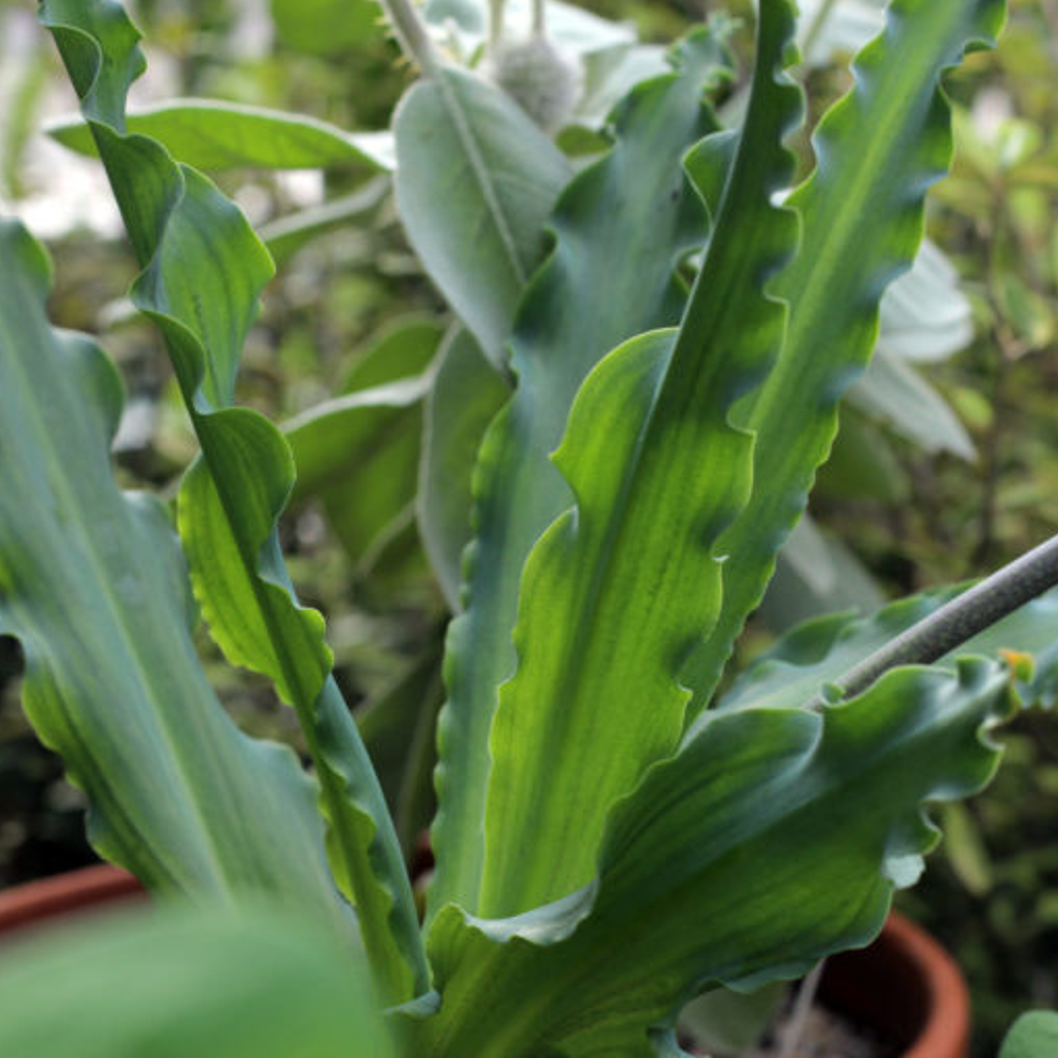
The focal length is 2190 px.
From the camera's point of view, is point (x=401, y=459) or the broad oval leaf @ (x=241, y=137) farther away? point (x=401, y=459)
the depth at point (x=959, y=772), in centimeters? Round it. about 45 centimeters
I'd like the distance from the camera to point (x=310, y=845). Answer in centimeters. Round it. about 56 centimeters
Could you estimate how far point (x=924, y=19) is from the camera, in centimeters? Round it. about 54 centimeters
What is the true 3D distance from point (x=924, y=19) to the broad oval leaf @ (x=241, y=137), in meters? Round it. about 0.21 meters
